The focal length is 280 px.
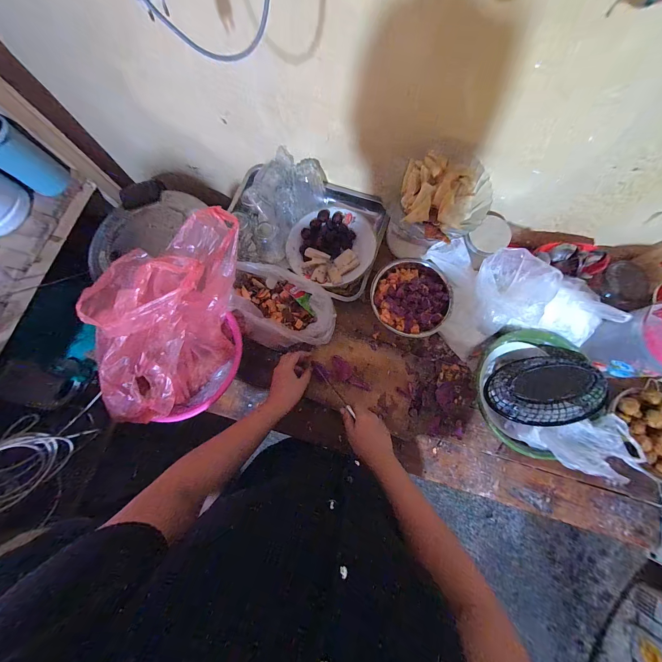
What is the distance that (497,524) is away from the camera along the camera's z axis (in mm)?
1242

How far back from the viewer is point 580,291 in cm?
52.8

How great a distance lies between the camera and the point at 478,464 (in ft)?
1.932

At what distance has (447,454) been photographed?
1.939 feet

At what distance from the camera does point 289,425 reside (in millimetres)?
610

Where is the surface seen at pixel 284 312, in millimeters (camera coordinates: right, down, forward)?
(-104, -41, 625)

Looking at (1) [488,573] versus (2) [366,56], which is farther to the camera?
(1) [488,573]

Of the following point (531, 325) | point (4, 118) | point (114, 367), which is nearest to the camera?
point (114, 367)

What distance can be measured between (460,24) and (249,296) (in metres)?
0.557

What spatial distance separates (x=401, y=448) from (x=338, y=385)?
0.188m

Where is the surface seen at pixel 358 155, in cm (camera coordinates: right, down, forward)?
(6.0, -38.5, 61.2)

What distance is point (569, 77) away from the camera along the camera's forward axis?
1.287ft

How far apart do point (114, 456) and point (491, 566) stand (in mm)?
1687

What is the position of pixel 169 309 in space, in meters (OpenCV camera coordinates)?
(-0.246, -0.033, 0.425)

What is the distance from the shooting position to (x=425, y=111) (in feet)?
1.630

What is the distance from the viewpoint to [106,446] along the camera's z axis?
1137 mm

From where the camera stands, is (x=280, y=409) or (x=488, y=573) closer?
(x=280, y=409)

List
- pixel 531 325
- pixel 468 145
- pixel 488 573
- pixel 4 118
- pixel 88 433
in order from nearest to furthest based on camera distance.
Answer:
1. pixel 468 145
2. pixel 531 325
3. pixel 4 118
4. pixel 88 433
5. pixel 488 573

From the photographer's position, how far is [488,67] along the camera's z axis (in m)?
0.410

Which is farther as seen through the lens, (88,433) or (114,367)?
(88,433)

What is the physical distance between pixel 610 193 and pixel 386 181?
42.0cm

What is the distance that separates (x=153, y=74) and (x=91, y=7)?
0.121 metres

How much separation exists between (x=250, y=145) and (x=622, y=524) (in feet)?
3.846
